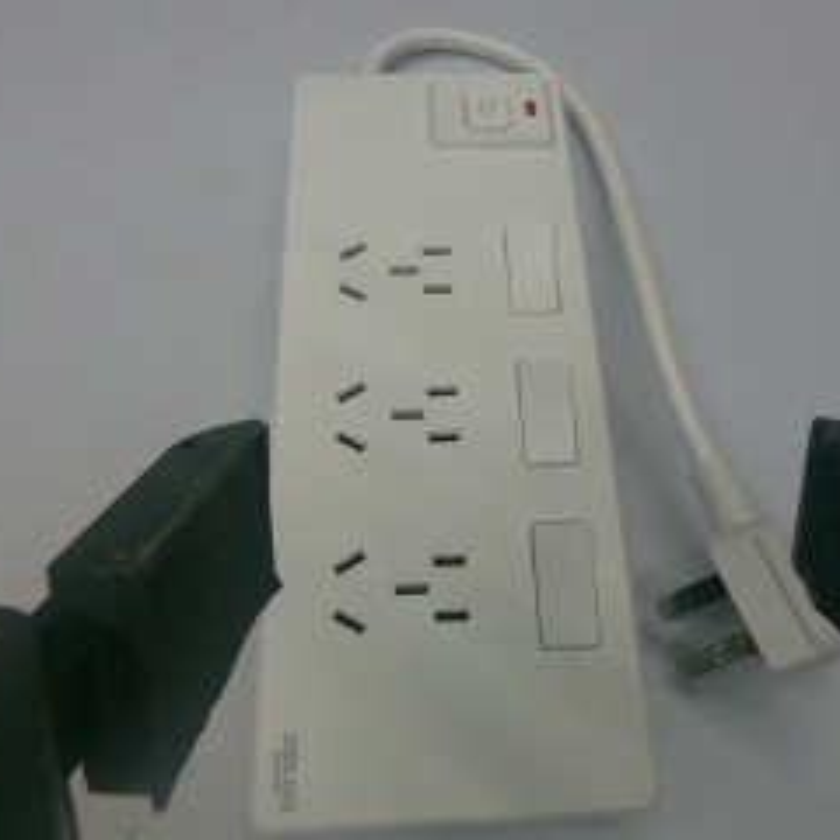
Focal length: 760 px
A gripper closing on the switch @ column 561, row 537 needs an opening of about 13 mm.
A ruler laid along the switch @ column 561, row 537 would read about 29 mm.
